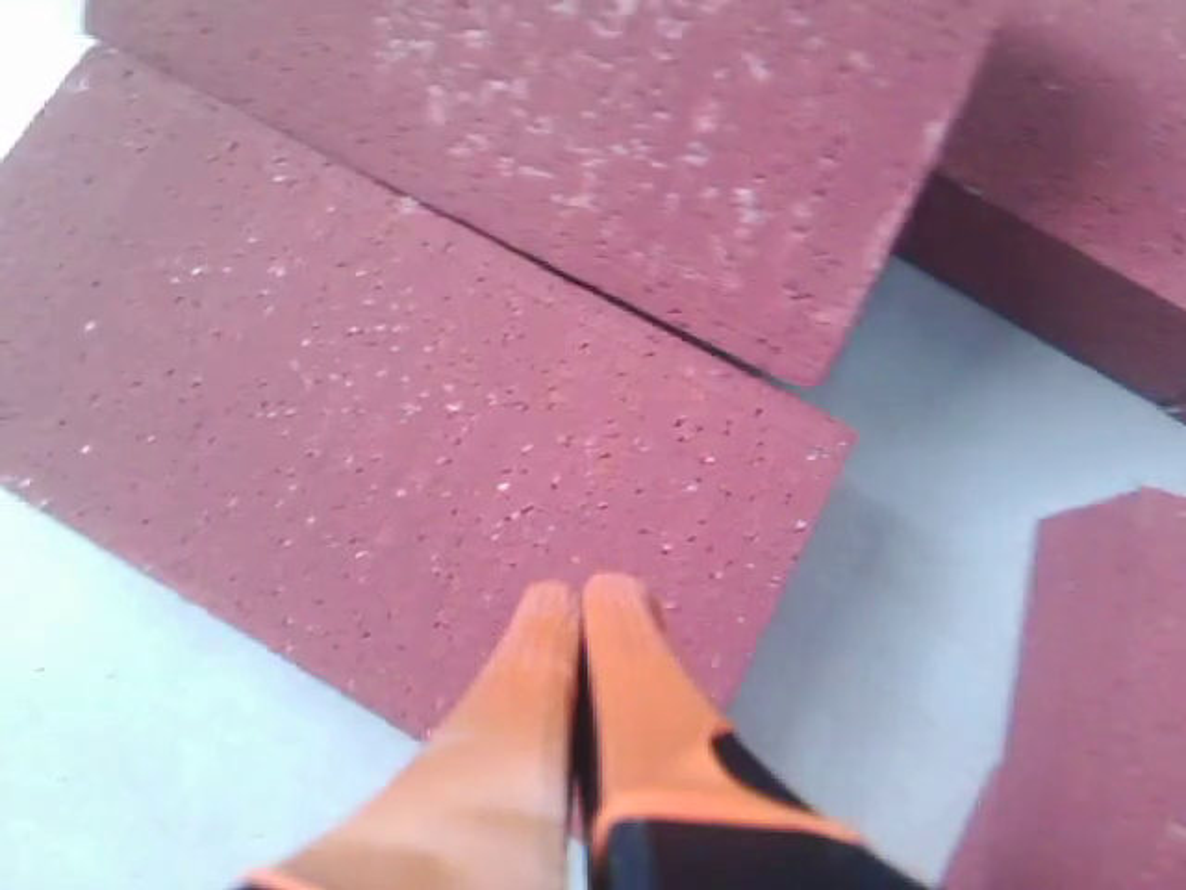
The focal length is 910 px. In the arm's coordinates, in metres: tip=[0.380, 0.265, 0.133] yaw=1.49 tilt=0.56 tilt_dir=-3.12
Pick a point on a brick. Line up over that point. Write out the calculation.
Brick: at (293, 390)
Spot straight below the gripper: (604, 622)
Error right in the image ≈ -0.079 m
Error up in the image ≈ 0.056 m
Image right, in the arm's axes = (cos(yaw), sin(yaw)) = (cos(1.49), sin(1.49)) = (0.081, 0.997)
Image up, in the arm's axes = (-sin(yaw), cos(yaw)) = (-0.997, 0.081)
Move = error right × image right + error up × image up = -0.079 × (0.081, 0.997) + 0.056 × (-0.997, 0.081) = (-0.062, -0.074) m
Goal = tip + move = (0.380, 0.265) + (-0.062, -0.074) = (0.318, 0.191) m
Length of the move = √((-0.062)² + (-0.074)²) = 0.097 m
Lined up before the move (within 0.02 m)? 0.097 ≥ 0.02, so no
